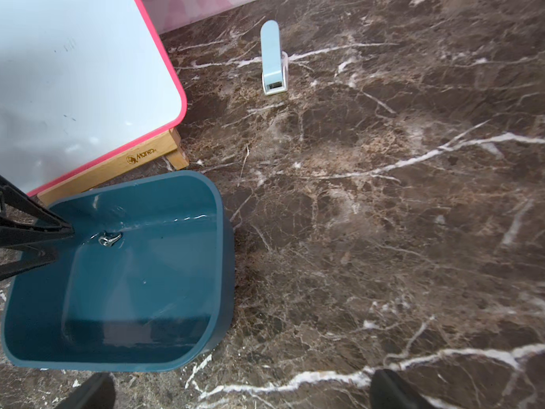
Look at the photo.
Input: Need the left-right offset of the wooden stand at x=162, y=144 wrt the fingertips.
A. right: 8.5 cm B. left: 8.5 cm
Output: B
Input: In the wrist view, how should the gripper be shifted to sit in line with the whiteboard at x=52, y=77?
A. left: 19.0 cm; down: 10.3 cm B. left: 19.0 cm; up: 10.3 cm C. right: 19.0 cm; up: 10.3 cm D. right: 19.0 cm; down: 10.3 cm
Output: B
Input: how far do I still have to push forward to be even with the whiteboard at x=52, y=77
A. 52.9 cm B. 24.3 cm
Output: B
